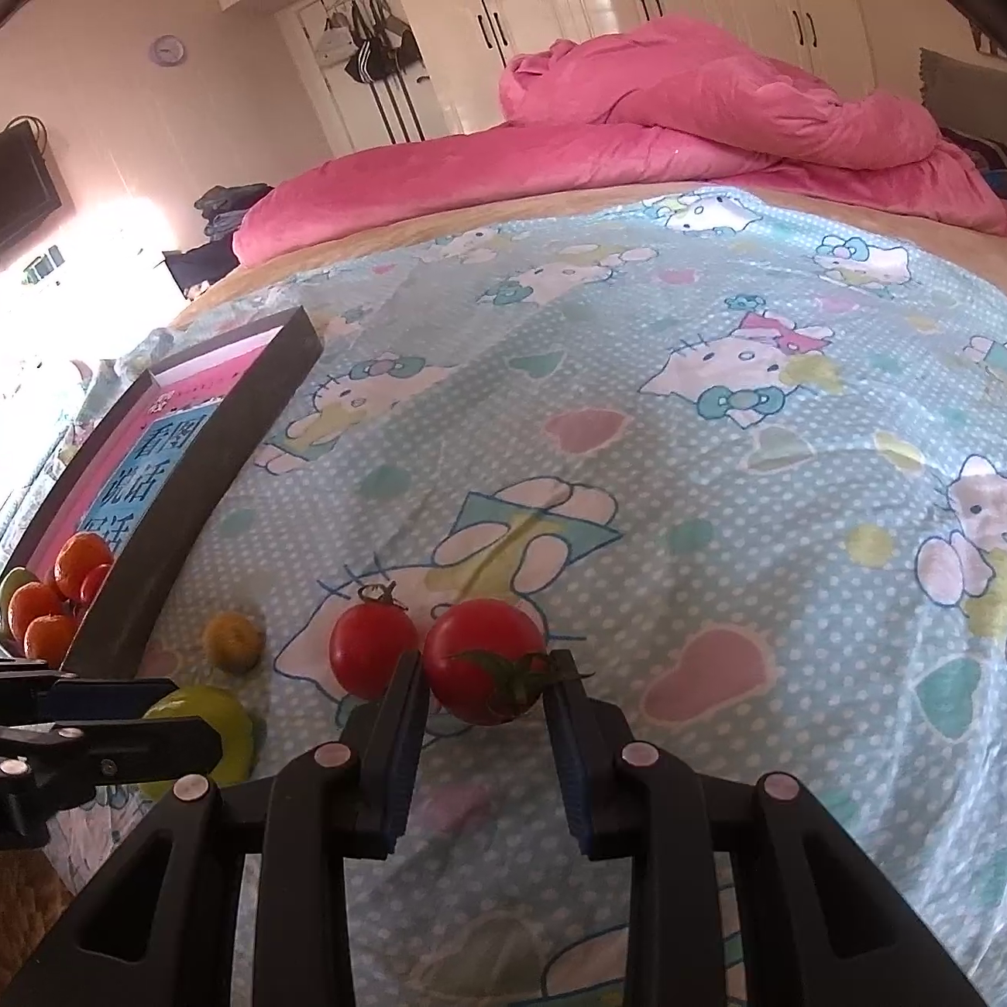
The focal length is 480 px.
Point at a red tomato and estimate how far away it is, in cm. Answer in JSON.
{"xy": [486, 665], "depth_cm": 10.1}
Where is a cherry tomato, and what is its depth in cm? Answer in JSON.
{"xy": [375, 630], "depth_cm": 14.1}
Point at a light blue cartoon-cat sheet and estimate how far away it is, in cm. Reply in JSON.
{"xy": [771, 463], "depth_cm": 15.5}
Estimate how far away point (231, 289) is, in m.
0.632
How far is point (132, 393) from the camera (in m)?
0.356
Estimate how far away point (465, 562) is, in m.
0.170
